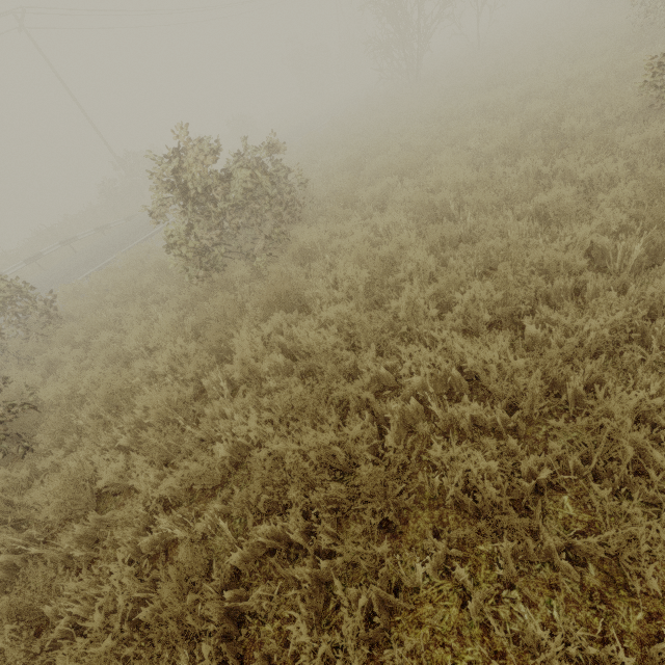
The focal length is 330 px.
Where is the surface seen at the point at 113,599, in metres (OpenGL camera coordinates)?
(-1.93, -2.36, -2.94)

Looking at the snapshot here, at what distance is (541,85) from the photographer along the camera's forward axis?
30.6ft

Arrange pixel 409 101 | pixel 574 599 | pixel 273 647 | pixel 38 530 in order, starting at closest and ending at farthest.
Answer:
pixel 574 599 < pixel 273 647 < pixel 38 530 < pixel 409 101

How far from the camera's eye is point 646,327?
9.78 ft

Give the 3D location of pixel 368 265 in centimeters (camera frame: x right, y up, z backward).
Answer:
(58, 108, -534)

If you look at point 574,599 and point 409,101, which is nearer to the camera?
point 574,599

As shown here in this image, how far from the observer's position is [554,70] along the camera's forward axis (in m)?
10.5

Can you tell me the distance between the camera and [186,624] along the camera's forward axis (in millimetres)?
2275

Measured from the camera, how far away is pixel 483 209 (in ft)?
18.9

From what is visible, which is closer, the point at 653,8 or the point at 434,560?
the point at 434,560

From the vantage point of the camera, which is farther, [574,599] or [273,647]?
[273,647]

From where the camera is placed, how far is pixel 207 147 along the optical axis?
7070 mm

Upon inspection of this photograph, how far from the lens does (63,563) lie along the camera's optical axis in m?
3.38

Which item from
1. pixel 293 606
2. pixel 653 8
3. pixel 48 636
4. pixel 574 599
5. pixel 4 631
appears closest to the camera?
pixel 574 599

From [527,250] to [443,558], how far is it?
3558mm

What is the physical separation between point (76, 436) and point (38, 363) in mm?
4237

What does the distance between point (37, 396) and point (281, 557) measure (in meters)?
6.16

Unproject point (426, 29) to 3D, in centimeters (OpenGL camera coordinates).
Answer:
(498, 1606, -1762)

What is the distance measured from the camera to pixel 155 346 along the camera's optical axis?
6.42m

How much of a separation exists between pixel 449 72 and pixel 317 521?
2454 centimetres

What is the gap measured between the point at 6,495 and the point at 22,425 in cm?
158

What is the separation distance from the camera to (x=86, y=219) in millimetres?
25016
